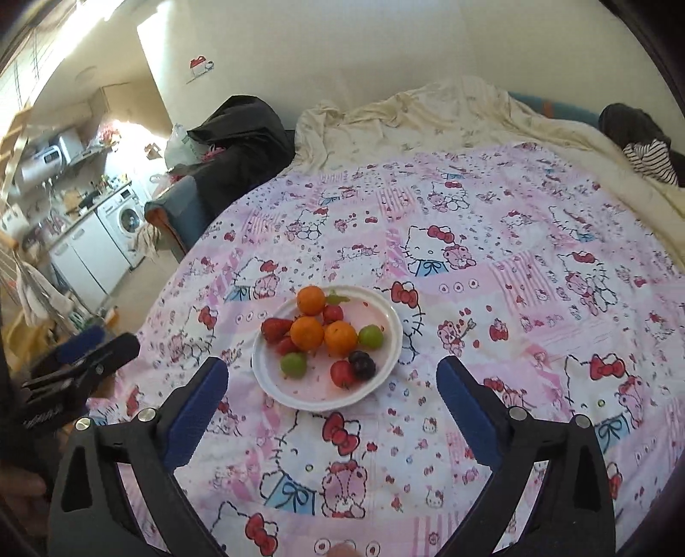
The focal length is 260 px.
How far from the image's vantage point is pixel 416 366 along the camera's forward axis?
11.02 inches

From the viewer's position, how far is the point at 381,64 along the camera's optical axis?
3.718ft

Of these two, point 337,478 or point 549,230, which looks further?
point 549,230

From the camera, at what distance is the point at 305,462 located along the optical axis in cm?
22.7

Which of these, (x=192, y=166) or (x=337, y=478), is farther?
(x=192, y=166)

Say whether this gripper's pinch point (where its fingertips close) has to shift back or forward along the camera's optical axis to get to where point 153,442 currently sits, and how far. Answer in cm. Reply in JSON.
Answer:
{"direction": "back", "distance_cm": 7.5}

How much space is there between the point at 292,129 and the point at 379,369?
1495 millimetres

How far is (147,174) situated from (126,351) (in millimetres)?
3336

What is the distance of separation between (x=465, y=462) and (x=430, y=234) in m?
0.37

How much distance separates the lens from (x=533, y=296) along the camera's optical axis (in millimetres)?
277

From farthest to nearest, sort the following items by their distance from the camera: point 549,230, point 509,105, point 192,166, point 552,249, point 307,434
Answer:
1. point 509,105
2. point 192,166
3. point 549,230
4. point 552,249
5. point 307,434

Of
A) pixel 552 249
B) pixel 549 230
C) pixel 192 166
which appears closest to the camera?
pixel 552 249

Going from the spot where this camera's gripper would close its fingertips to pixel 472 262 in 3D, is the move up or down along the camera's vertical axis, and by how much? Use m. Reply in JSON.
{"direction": "up", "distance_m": 0.071}

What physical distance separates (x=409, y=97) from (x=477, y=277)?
50.41 inches

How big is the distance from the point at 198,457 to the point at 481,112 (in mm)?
1582

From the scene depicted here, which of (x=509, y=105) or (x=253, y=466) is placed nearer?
(x=253, y=466)

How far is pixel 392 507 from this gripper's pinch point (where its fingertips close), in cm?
17.1

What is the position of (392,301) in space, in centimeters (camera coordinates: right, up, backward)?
(8.5, -2.3, -36.6)

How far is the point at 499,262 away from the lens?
339 mm

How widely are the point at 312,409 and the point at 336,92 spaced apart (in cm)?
162.2

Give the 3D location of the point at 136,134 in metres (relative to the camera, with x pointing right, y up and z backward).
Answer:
(-2.350, 1.806, -2.118)

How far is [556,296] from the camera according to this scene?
26.0 centimetres

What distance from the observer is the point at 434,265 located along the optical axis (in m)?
0.38

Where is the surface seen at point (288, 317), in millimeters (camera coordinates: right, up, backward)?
(-66, -49, -394)

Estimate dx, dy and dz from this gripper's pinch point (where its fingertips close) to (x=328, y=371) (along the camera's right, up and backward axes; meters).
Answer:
(-0.006, -0.074, -0.195)

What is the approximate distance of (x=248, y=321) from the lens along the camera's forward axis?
407mm

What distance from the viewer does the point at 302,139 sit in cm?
121.5
